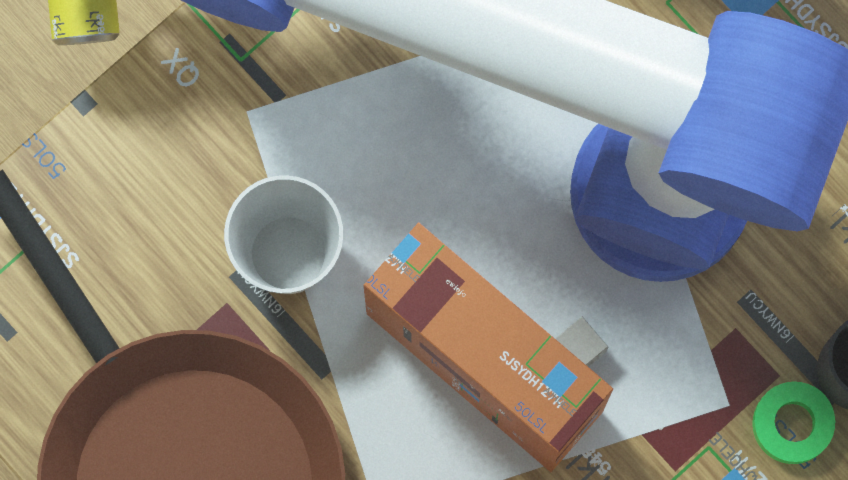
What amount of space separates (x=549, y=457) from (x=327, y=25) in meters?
0.406

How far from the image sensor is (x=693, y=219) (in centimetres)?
275.1

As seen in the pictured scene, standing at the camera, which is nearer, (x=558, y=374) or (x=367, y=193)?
(x=558, y=374)

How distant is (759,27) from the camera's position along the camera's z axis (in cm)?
247.6

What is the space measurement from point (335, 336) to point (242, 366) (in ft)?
0.261

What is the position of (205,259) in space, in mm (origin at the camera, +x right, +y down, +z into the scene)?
(-174, 16, 2894)

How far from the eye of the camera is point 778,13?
2926 millimetres

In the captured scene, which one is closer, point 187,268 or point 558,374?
point 558,374

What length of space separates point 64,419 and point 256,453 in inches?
6.06

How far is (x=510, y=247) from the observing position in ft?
9.499

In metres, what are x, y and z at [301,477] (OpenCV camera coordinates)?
(-0.096, 0.187, 2.863)

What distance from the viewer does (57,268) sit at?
111.57 inches

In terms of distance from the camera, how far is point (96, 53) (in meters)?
3.538

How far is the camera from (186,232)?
9.506 feet

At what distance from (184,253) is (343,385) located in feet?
0.542

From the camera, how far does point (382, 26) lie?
2.608 meters
